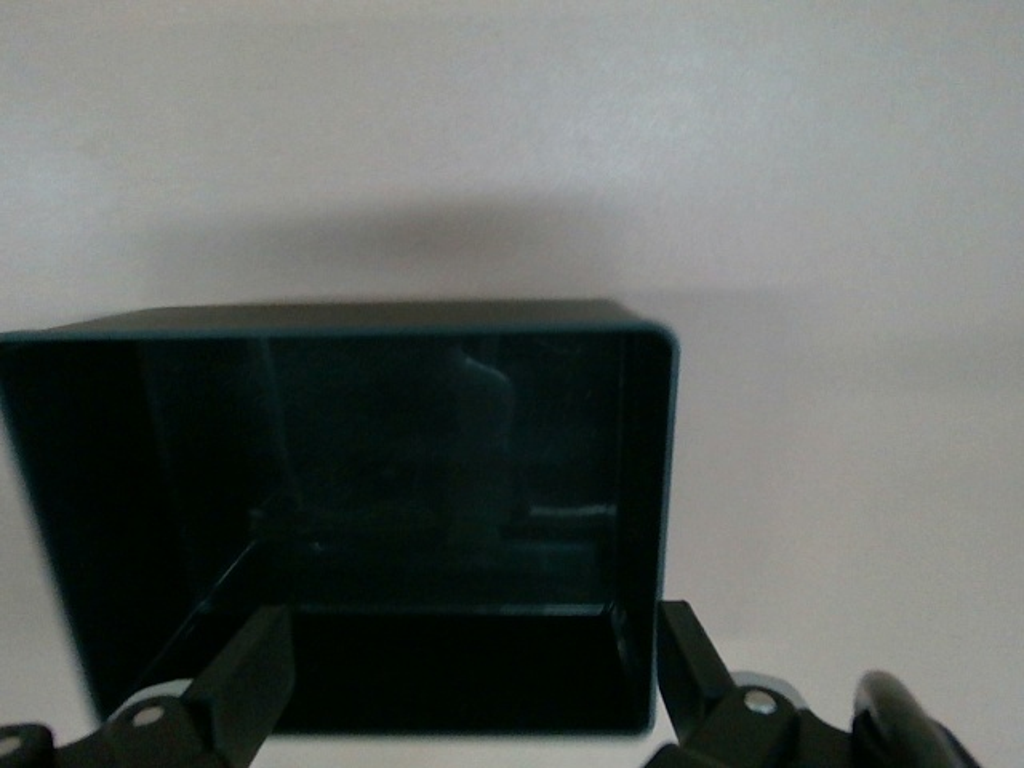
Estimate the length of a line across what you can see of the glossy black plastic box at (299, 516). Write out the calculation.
Real size ≈ 30.4 cm
Edge pixels: (36, 516), (663, 516)
Size in the image = 663 − 36 = 627 px
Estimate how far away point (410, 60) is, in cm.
33.3
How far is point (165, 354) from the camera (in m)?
0.38
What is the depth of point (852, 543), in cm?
41.6
